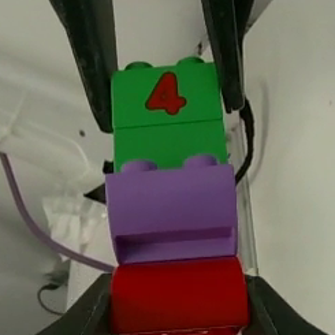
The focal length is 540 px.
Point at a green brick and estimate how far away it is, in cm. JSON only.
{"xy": [166, 100], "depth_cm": 15.4}
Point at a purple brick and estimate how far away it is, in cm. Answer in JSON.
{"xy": [170, 218], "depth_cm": 13.1}
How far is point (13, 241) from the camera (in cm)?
131.7
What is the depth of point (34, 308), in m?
1.567
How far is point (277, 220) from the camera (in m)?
0.535
